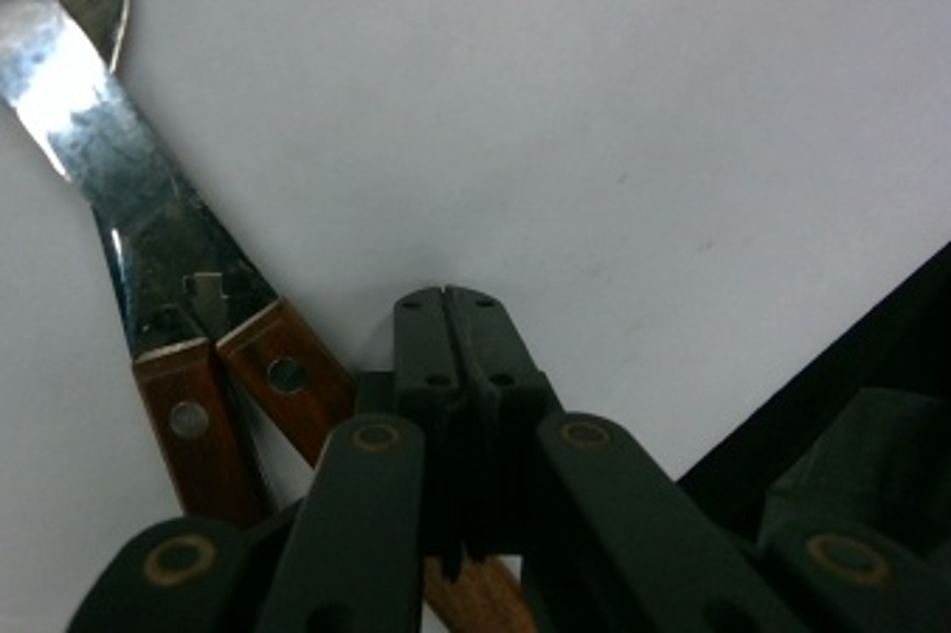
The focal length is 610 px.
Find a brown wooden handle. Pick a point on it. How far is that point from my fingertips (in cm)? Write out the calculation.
Where the fingertips would meet: pixel (446, 336), depth ≈ 11.4 cm
Brown wooden handle: pixel (201, 431), depth ≈ 8.4 cm
Ahead = object depth − fingertip depth = 8.4 − 11.4 = -3.0 cm
Right of the fingertips ≈ -3.6 cm
Down from the fingertips ≈ 1.1 cm
Total distance = √(ahead² + right² + down²) = √((-3.0)² + (-3.6)² + 1.1²) = 4.8 cm
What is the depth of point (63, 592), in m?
0.11
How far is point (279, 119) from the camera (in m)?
0.10
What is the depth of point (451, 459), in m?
0.07
